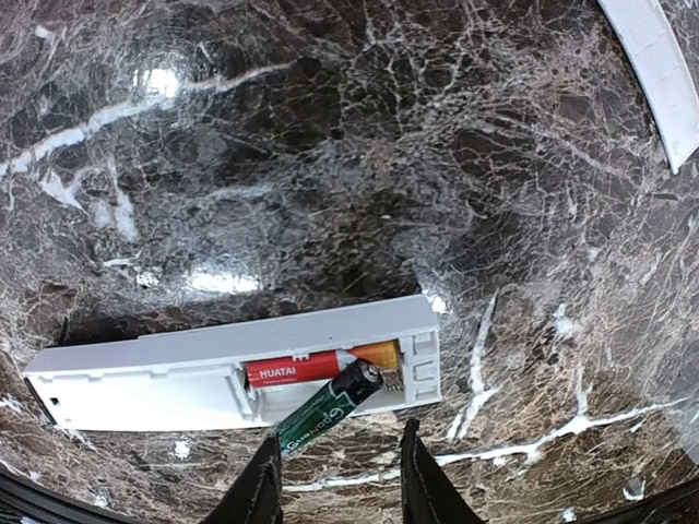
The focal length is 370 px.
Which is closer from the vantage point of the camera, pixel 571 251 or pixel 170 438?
pixel 571 251

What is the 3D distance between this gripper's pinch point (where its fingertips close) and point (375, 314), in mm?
41

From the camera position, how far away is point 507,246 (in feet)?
0.37

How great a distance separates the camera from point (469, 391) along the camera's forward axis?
0.14 m

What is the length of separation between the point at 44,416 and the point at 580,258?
25.4 cm

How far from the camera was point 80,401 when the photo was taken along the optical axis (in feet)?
0.34

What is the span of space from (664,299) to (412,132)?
13.9 cm

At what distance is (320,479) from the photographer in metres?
0.15

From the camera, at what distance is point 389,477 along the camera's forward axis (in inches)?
6.04

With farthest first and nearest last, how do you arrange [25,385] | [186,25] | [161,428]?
[25,385], [161,428], [186,25]

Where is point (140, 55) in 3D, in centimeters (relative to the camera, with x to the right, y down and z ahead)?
(-5.9, -6.1, 8.8)

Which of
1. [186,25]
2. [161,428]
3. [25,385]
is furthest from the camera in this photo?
[25,385]

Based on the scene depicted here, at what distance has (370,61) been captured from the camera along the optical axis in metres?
0.09

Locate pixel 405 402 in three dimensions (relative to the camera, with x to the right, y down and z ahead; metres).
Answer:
(0.020, 0.042, 0.106)

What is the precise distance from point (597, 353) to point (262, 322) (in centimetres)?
13.8

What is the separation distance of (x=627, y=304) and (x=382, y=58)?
134mm

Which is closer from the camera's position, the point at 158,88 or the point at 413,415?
the point at 158,88

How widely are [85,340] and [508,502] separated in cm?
23.1

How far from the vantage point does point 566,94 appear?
0.10 meters

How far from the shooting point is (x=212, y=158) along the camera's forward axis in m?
0.10

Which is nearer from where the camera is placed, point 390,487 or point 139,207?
point 139,207

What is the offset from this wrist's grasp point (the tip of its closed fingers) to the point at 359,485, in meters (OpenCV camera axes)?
(0.009, 0.053, 0.062)

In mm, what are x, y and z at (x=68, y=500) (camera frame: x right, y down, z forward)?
(-185, 162, 172)

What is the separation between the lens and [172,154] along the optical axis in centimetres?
10.0

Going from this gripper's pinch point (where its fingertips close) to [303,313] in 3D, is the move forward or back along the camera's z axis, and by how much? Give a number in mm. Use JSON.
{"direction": "forward", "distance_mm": 24}

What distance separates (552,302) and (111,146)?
0.520 feet

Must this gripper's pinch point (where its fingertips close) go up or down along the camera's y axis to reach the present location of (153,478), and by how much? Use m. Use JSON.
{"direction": "down", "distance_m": 0.059}
